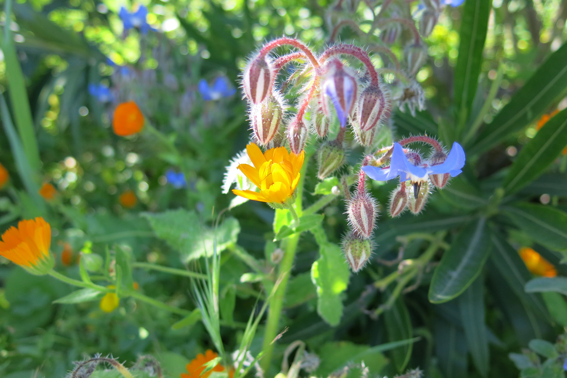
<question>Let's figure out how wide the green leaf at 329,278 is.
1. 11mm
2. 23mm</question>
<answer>1</answer>
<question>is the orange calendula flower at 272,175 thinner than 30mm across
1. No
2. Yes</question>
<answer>2</answer>
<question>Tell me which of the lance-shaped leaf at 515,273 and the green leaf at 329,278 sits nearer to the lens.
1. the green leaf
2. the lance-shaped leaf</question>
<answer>1</answer>
